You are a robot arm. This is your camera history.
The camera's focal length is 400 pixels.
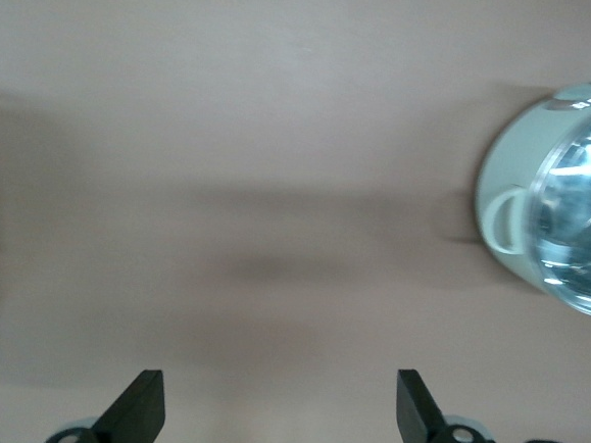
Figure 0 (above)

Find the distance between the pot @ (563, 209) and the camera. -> Roughly 48.7 cm from the viewpoint.
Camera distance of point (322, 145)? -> 50.3 cm, roughly.
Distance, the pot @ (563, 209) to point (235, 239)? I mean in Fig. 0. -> Around 42.4 cm.
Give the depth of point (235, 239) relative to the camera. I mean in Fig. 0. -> 53.3 cm, roughly.
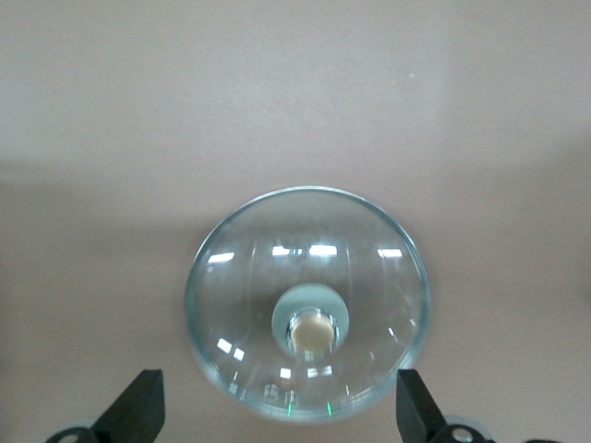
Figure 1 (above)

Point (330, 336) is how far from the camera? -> Roughly 33.6 cm from the viewpoint.
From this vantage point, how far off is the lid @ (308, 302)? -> About 35.4 cm.
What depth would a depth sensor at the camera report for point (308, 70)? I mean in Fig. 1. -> Roughly 35.9 cm from the viewpoint.
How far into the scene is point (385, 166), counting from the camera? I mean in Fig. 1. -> Estimated at 37.4 cm.
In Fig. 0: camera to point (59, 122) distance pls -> Somewhere near 49.4 cm.
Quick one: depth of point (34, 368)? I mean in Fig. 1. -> Point (34, 368) sits about 39.5 cm away.
